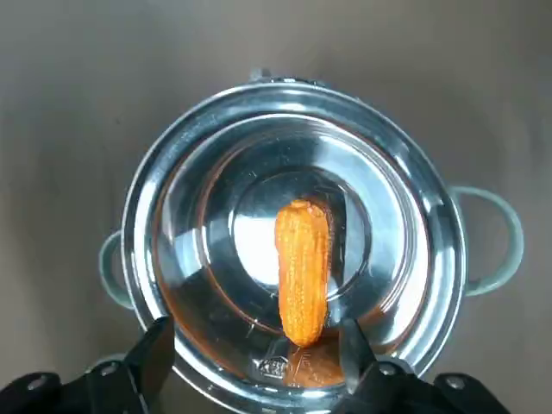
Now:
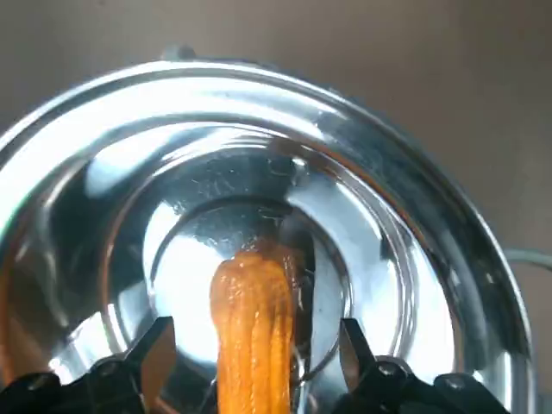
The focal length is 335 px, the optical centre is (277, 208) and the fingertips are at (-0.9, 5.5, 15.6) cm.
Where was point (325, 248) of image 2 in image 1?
[353, 200]
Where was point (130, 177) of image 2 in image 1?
[219, 154]
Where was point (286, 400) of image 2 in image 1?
[324, 299]
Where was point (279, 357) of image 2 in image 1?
[320, 267]
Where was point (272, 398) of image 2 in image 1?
[315, 294]
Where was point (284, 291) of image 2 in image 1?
[324, 225]
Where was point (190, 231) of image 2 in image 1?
[259, 189]
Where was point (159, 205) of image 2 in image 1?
[239, 172]
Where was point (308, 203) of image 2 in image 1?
[341, 170]
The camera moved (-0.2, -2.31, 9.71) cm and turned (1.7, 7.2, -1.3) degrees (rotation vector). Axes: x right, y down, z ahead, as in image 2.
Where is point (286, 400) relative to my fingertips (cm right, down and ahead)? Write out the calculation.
In image 1: (324, 299)
Lens distortion: small
With the camera's turn undone = (324, 299) rotated by (-1.7, -7.2, 1.3) degrees = (280, 309)
Parallax in y = 309 - 400 = -91 px
Pixels from centre = 309 - 208 = 101 px
Depth = (focal length * move down - pixels from centre * move ahead) / parallax = (335 * (-2.31) - 101 * 9.71) / (-91) = (-773.85 - 980.71) / (-91) = -1754.56 / (-91) = 19.3 cm
Right of the camera: about 0.6 cm
Down from the camera: about 11.2 cm
Offset = (right, down, depth) - fingertips = (0.6, 11.2, 19.3) - (-0.9, 5.5, 15.6) = (1.5, 5.7, 3.7) cm
Between the fingers? no
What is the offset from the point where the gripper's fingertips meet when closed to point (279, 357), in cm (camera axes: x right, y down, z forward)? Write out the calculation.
In image 1: (320, 267)
Lens distortion: small
With the camera's turn undone = (320, 267) rotated by (-1.7, -7.2, 1.3) degrees = (276, 277)
Parallax in y = 277 - 357 = -80 px
Pixels from centre = 277 - 208 = 69 px
Depth = (focal length * move down - pixels from centre * move ahead) / parallax = (335 * (-2.31) - 69 * 9.71) / (-80) = (-773.85 - 669.99) / (-80) = -1443.84 / (-80) = 18.0 cm
Right of the camera = (x - centre x) * depth / focal length = (279 - 277) * 18.0 / 335 = 0.1 cm
Down from the camera = (y - centre y) * depth / focal length = (357 - 208) * 18.0 / 335 = 8.0 cm
Offset = (right, down, depth) - fingertips = (0.1, 8.0, 18.0) - (-0.9, 5.5, 15.6) = (1.0, 2.5, 2.4) cm
Between the fingers? no
